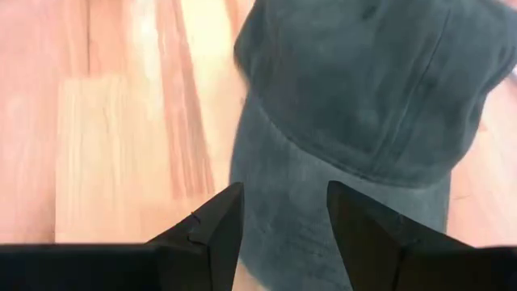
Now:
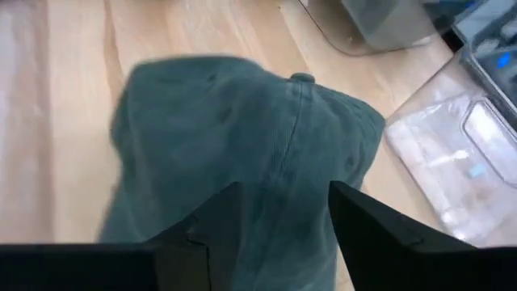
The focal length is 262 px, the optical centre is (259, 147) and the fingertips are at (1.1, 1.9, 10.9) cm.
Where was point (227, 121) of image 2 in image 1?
[373, 17]
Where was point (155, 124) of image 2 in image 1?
[299, 26]
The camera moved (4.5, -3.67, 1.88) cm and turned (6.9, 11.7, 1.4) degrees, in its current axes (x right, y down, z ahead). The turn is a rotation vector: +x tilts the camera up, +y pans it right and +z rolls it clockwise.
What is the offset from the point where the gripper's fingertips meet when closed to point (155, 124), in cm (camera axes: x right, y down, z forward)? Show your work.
In image 1: (299, 26)
Lens distortion: small
With the camera's turn undone = (299, 26) rotated by (-6.9, -11.7, -1.4) degrees = (242, 63)
Parallax in x = 242 − 155 = 87 px
Pixels from centre = 242 − 259 = -17 px
Depth = (focal length × move right − pixels from centre × move ahead) / parallax = (262 × 4.5 − (-17) × 1.88) / 87 = (1179 − (-31.96)) / 87 = 1210.96 / 87 = 13.9 cm
Right of the camera = (x − centre x) × depth / focal length = (155 − 259) × 13.9 / 262 = -5.5 cm
Down from the camera = (y − centre y) × depth / focal length = (124 − 147) × 13.9 / 262 = -1.2 cm
From the fingertips = (right, down, depth) − fingertips = (-5.5, -1.2, 13.9) − (1.1, 1.9, 10.9) = (-6.6, -3.1, 3.0) cm
Between the fingers? no
